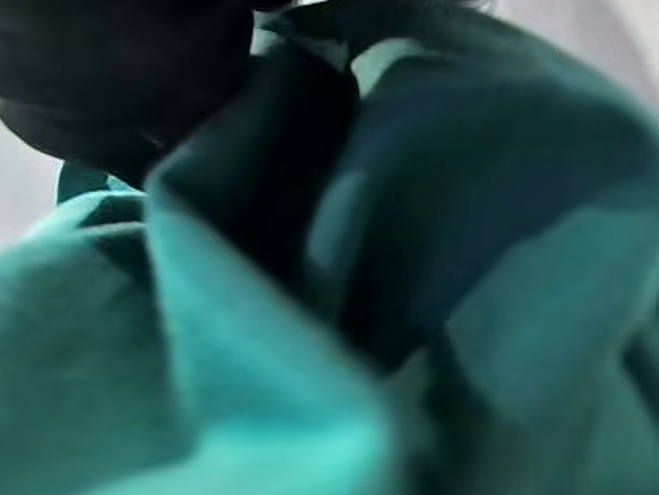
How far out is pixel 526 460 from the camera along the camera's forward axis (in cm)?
6.5

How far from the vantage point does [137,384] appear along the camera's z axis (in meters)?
0.06

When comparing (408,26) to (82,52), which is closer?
(82,52)

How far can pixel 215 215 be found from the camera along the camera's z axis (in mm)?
67

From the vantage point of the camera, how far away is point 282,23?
8.3 centimetres

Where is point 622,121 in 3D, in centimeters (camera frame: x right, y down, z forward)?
(3.7, -1.6, 6.5)

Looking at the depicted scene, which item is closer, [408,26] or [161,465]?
[161,465]

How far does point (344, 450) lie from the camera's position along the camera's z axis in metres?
0.06

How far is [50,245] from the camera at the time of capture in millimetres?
63

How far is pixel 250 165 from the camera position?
0.237 ft

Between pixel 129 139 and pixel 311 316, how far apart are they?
35mm

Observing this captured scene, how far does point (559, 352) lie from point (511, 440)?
0.041 feet

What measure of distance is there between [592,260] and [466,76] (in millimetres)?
29

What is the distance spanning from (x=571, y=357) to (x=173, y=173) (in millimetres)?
56

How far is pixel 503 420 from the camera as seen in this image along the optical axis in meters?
0.06

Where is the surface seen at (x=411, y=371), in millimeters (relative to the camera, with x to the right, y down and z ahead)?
(11, 17, 67)

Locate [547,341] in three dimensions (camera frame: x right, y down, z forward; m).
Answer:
(0.028, 0.012, 0.064)

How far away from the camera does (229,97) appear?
7.2cm

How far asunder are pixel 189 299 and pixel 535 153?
48 millimetres

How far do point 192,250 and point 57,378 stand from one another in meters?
0.02
